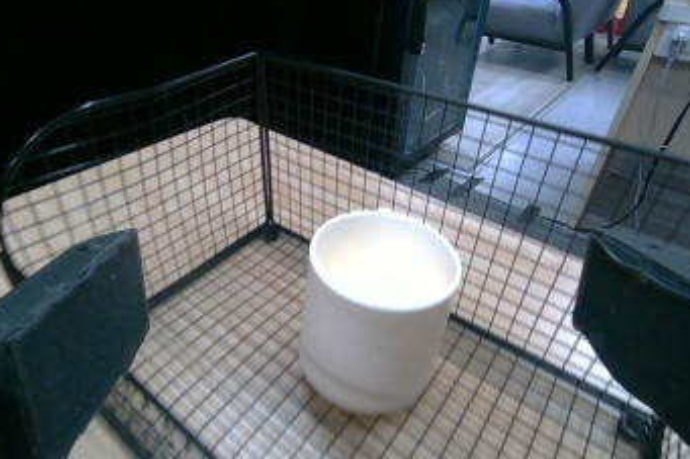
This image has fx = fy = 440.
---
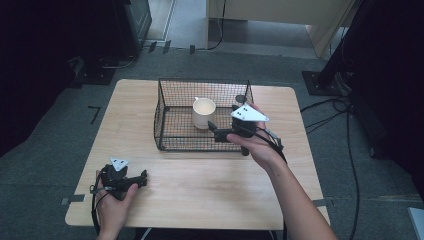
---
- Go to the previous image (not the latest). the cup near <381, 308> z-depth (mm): 201
